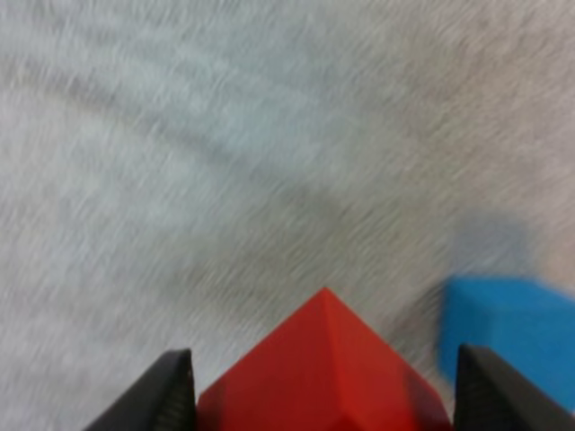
If you measured from the camera, how much farther would the surface at (447, 258) be than the blue cube at (508, 332), in cm? Just the number.
4.4
Along the viewing direction, how far away is the surface at (62, 134), in cm? Just the number.
19.9
How far does the surface at (389, 48) sit from the blue cube at (508, 332), in cm? Just the number.
11.0
How far away does the surface at (39, 287) sit from the point where this was shot, in cm? Just the number.
21.0
Report the point-to-point distance between the surface at (62, 134) and the surface at (522, 289). Measure in cm. Just the number.
17.8
